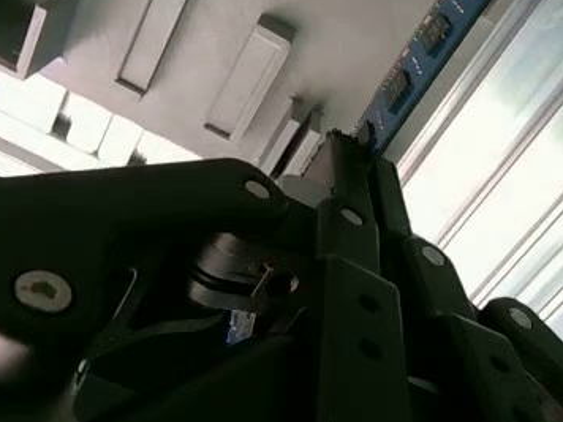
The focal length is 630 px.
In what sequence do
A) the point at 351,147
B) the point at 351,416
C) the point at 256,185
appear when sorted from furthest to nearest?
1. the point at 351,147
2. the point at 256,185
3. the point at 351,416

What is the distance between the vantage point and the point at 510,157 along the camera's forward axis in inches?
11.89

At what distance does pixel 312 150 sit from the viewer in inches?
11.29

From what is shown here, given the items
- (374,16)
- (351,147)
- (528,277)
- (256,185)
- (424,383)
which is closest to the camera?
(424,383)

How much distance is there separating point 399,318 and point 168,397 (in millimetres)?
40

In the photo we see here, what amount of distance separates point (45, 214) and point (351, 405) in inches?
1.91

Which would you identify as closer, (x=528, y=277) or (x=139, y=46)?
(x=139, y=46)

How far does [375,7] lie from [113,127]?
138 millimetres

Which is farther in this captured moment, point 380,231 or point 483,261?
point 483,261

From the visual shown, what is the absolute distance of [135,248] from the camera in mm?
96

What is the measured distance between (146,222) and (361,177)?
0.067 m

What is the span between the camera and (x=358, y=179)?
147mm

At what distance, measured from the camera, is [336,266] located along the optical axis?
0.101m

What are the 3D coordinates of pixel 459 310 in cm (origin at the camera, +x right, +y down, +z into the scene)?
(3.3, 1.9, 11.5)

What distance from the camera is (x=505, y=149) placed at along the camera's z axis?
11.82 inches

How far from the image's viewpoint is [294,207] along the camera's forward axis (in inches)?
4.98

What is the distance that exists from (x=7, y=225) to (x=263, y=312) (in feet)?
0.156

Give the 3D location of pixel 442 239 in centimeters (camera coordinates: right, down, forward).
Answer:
(8.5, 1.5, 32.8)

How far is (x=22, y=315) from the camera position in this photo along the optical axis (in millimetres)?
72

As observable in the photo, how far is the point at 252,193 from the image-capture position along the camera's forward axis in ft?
0.381

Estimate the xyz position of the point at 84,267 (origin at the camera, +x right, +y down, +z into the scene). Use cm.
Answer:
(-2.5, 0.7, 8.2)

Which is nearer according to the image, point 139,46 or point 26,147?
point 139,46

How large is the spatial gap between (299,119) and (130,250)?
186 mm
